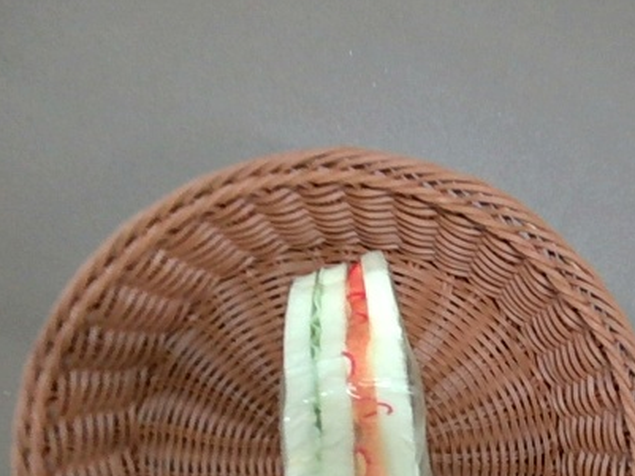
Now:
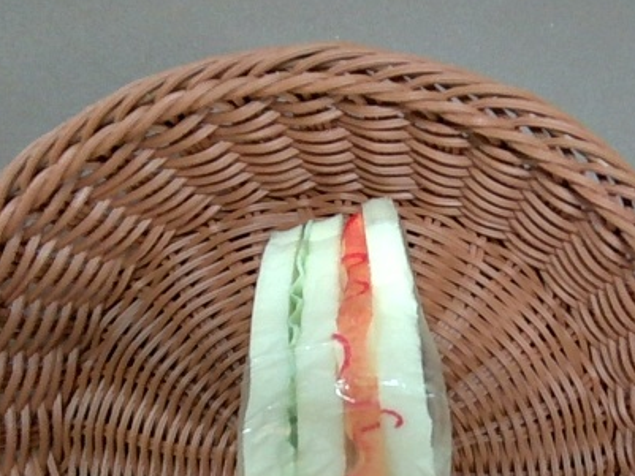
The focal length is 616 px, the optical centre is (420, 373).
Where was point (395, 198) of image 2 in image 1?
[385, 249]
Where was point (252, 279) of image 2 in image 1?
[280, 311]
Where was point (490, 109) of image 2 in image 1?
[451, 190]
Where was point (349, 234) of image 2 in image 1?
[351, 279]
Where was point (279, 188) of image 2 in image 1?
[298, 244]
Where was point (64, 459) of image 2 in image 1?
[136, 451]
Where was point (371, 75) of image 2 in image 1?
[366, 168]
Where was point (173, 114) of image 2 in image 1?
[226, 200]
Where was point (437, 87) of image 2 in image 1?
[413, 176]
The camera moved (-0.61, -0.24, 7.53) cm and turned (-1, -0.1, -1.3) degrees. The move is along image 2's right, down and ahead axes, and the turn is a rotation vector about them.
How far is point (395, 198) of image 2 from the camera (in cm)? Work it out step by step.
In image 1: (385, 249)
Lens distortion: small
With the camera's turn undone = (385, 249) rotated by (1, 0.1, 1.3) degrees = (389, 237)
Parallax in y = 237 - 198 = 39 px
Pixels from centre = 237 - 373 = -136 px
Depth = (focal length * move down - pixels from centre * move ahead) / parallax = (616 * (-0.24) - (-136) * 7.53) / 39 = (-147.84 - (-1024.08)) / 39 = 876.24 / 39 = 22.5 cm
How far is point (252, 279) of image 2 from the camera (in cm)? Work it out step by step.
In image 1: (280, 311)
Lens distortion: small
With the camera's turn undone = (280, 311) rotated by (1, 0.1, 1.3) degrees = (282, 297)
Parallax in x = 282 - 252 = 30 px
Pixels from centre = 282 - 420 = -138 px
Depth = (focal length * move right - pixels from centre * move ahead) / parallax = (616 * (-0.61) - (-138) * 7.53) / 30 = (-375.76 - (-1039.14)) / 30 = 663.38 / 30 = 22.1 cm
